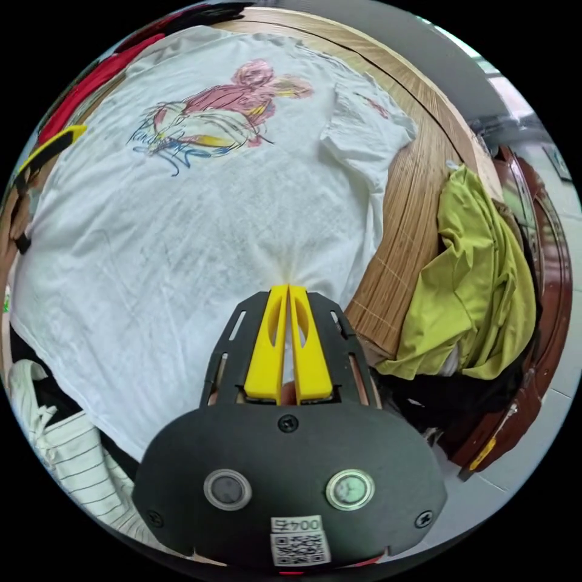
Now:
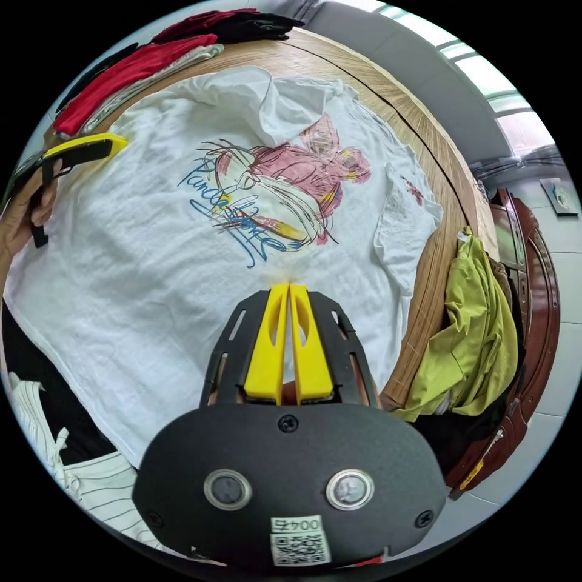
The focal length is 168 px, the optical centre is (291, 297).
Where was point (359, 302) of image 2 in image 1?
[308, 198]
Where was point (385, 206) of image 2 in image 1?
[333, 112]
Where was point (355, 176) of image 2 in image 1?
[292, 93]
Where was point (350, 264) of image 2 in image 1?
[291, 160]
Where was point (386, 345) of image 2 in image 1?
[354, 252]
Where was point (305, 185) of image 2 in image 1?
[231, 106]
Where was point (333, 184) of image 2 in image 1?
[262, 100]
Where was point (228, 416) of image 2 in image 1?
on the gripper
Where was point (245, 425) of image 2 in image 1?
on the gripper
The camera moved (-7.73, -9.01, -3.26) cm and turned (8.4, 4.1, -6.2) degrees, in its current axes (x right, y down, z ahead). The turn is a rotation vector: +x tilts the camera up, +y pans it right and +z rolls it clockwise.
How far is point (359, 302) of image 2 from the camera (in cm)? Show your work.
Match in image 1: (308, 198)
Lens distortion: too large to triangulate
Estimated depth ≈ 21.7 cm
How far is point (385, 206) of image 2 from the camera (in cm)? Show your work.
Match in image 1: (333, 112)
Lens distortion: too large to triangulate
Estimated depth ≈ 23.1 cm
